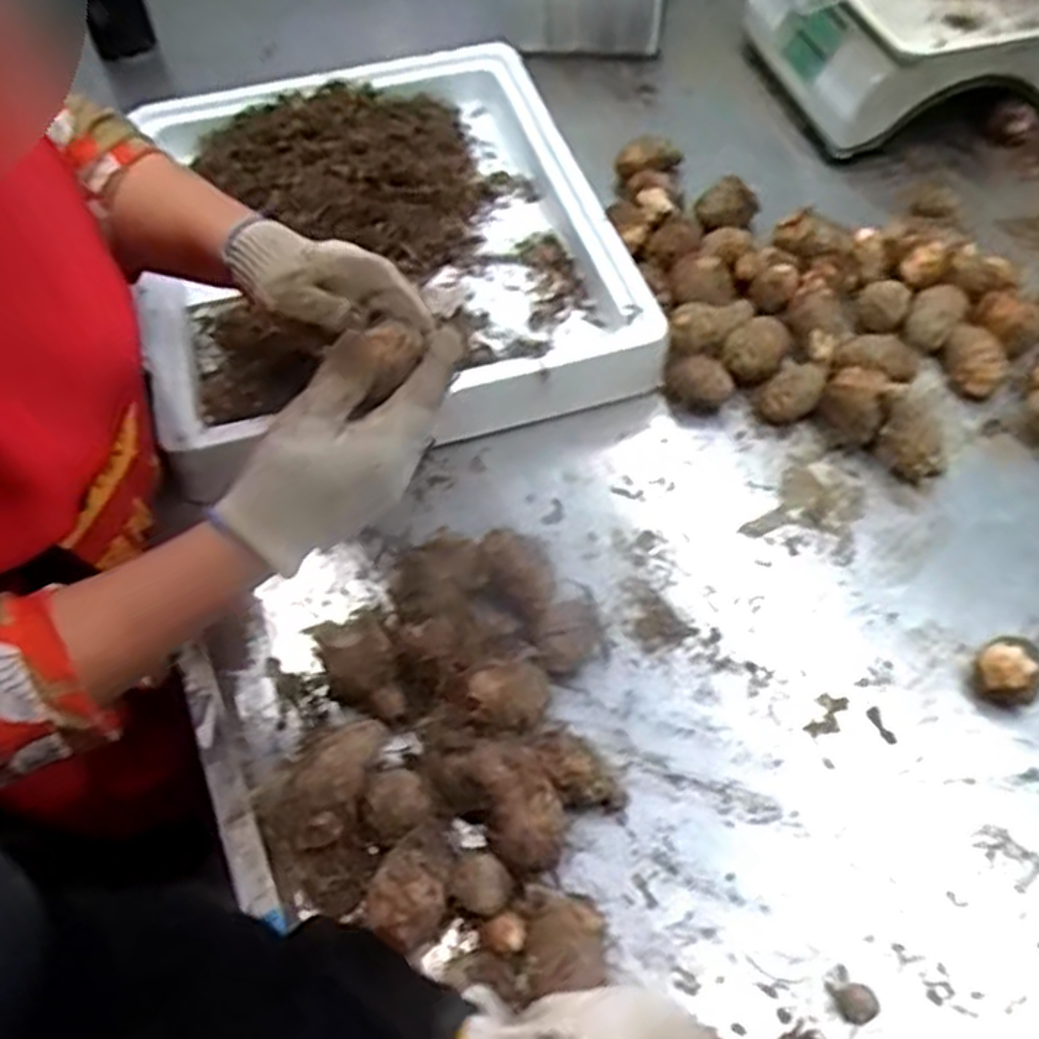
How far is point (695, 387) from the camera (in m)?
0.722
